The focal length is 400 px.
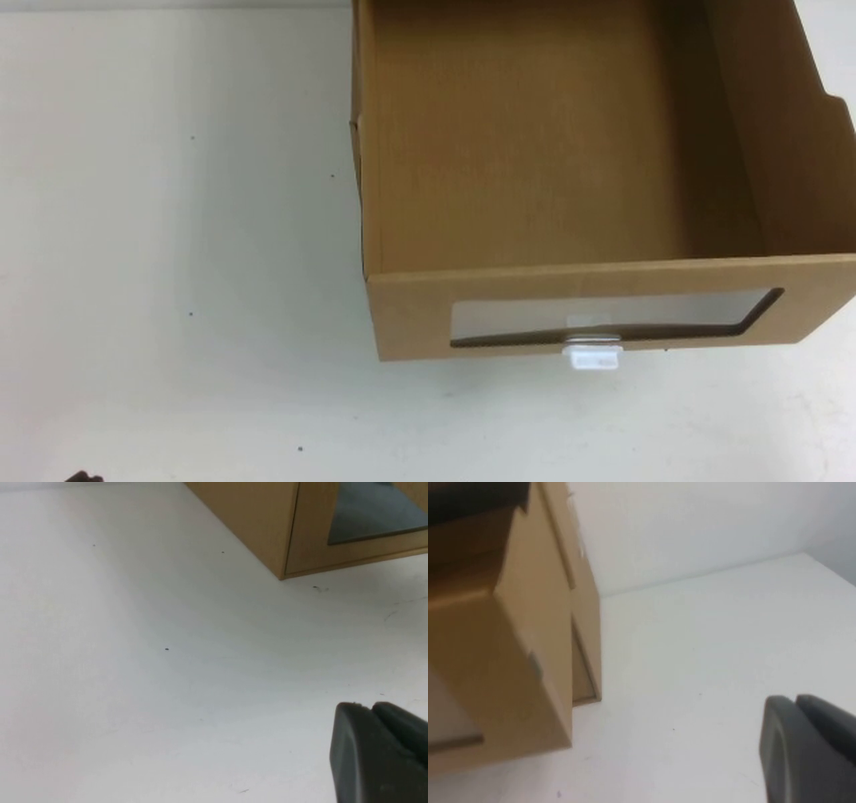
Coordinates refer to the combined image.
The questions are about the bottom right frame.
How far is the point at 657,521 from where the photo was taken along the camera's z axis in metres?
0.637

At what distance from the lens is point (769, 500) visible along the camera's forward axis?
0.640 metres

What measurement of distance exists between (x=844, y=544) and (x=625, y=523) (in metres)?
0.382

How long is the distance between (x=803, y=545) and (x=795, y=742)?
2.242 ft

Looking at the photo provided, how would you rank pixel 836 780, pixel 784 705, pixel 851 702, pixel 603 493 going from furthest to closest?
1. pixel 603 493
2. pixel 851 702
3. pixel 784 705
4. pixel 836 780

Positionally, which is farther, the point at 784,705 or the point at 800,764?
the point at 784,705

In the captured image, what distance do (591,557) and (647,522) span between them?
104 millimetres

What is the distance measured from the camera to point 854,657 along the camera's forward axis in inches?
17.74

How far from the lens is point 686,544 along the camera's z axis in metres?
0.664

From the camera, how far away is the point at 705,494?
621mm

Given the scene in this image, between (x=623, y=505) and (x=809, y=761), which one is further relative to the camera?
(x=623, y=505)

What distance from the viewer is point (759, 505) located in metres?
0.643

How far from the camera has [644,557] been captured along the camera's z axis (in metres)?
0.669

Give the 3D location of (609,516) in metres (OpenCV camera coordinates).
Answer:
(-0.042, -0.201, 0.623)

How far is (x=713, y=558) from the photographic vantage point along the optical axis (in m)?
0.684

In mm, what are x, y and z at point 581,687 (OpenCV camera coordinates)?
(-62, 46, 460)

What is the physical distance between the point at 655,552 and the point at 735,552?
0.136m

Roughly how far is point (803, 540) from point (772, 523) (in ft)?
0.228

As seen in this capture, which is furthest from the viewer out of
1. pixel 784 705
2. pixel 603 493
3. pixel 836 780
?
pixel 603 493

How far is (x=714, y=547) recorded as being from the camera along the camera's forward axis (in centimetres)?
67.3

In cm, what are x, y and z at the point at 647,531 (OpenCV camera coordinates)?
(1.6, -18.5, 64.4)

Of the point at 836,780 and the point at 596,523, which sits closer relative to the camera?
the point at 836,780

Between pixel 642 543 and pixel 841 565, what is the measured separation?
14.21 inches
